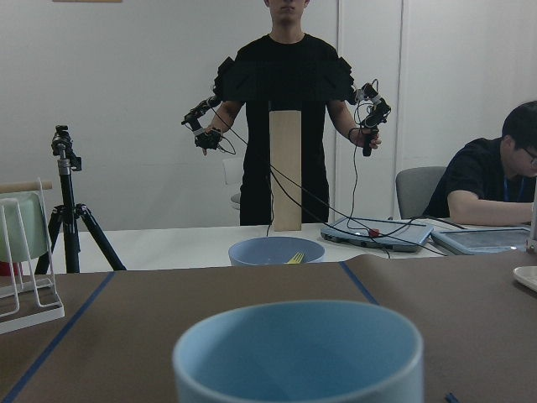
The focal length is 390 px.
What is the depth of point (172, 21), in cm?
231.0
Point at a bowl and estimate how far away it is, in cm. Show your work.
Pixel: (267, 249)
Endpoints: (228, 252), (323, 248)
Size in pixels = √((323 − 228)² + (252 − 248)²) = 95 px
Actual size ≈ 19.6 cm
Distance = focal length × actual size / size in pixels = 390 × 19.6 / 95 = 80.5 cm
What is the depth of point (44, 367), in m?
0.405
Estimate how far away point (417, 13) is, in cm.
245.4
